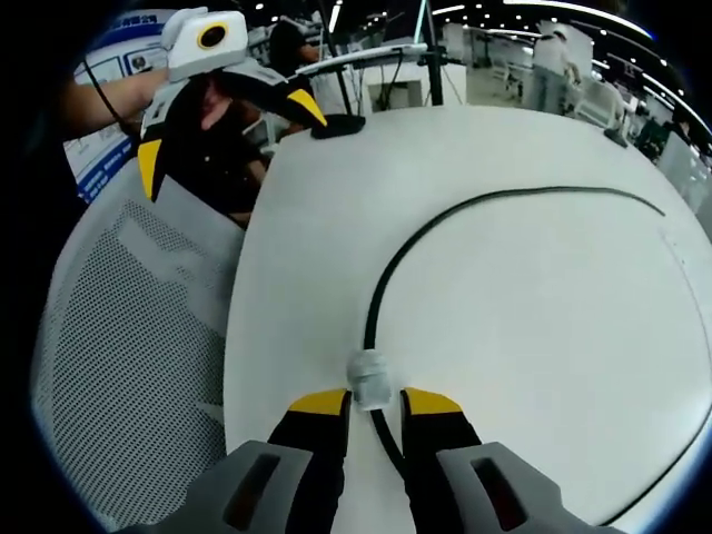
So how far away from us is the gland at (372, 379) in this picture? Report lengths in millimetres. around 111 mm
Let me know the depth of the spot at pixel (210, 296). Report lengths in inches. around 7.8 in
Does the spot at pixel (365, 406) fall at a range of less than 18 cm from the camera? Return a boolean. true
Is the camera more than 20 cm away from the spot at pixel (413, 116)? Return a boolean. true
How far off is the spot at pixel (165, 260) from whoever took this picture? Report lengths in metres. around 0.167 m
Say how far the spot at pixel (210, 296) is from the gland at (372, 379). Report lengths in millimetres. around 184 mm
